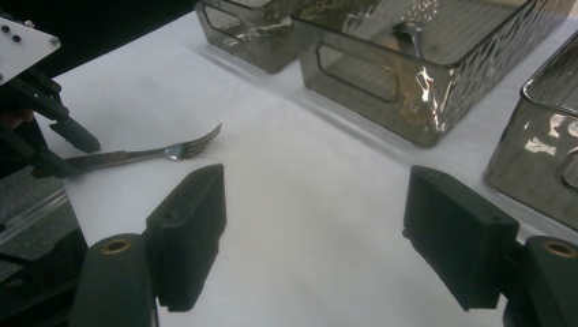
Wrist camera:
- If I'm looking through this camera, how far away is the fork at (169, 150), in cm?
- 28.8 cm.
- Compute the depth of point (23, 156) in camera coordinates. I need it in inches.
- 9.6 in.
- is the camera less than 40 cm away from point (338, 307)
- Yes.
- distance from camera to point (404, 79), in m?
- 0.207 m.
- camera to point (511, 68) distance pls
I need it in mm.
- 270 mm.
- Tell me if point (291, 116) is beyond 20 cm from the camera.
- Yes.
